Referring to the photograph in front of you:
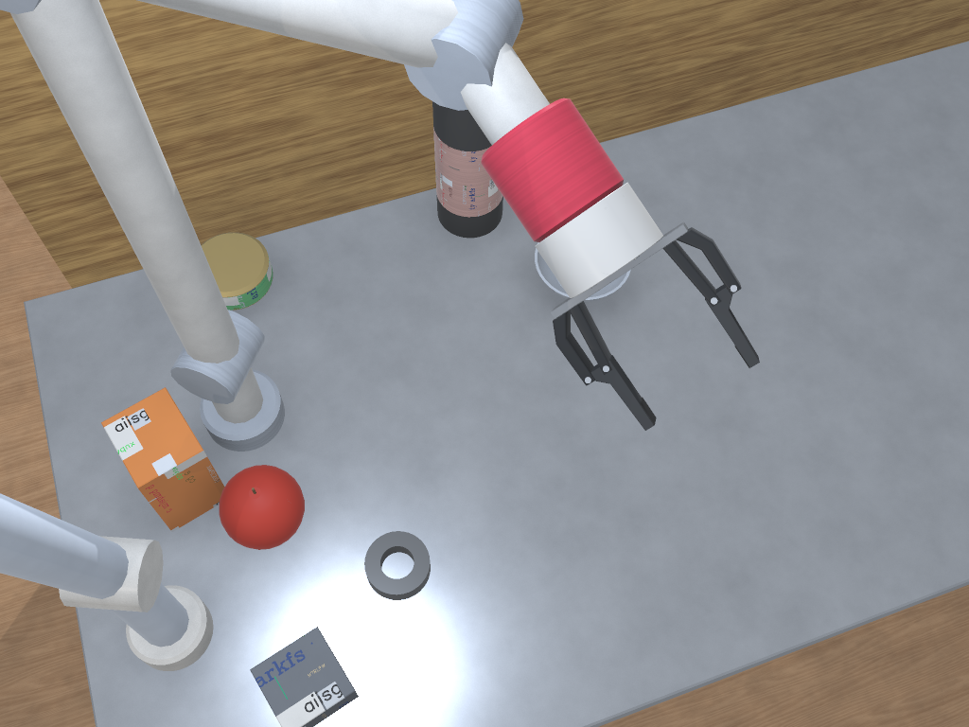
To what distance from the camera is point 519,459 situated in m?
1.030

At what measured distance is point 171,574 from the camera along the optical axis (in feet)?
3.178

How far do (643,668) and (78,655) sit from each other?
3.700 ft

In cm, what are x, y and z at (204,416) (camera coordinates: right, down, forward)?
(-27.9, 5.2, 101.0)

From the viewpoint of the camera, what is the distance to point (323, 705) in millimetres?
884

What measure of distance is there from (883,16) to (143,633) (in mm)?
1389

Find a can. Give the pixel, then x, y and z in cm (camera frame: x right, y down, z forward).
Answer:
[238, 268], at (-26.6, -10.3, 109.4)

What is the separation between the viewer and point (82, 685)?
1655 millimetres

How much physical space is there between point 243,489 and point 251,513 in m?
0.024

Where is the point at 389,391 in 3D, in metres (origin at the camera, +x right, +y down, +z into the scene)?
(-0.100, 0.029, 1.065)

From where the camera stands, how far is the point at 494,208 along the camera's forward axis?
44.52 inches

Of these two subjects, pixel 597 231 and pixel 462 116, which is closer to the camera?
pixel 597 231

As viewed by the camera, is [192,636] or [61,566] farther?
[192,636]

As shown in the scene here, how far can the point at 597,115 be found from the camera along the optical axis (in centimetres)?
153.6

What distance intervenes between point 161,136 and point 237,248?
264mm

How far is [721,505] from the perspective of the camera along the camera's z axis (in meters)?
1.009

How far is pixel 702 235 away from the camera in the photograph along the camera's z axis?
0.674m
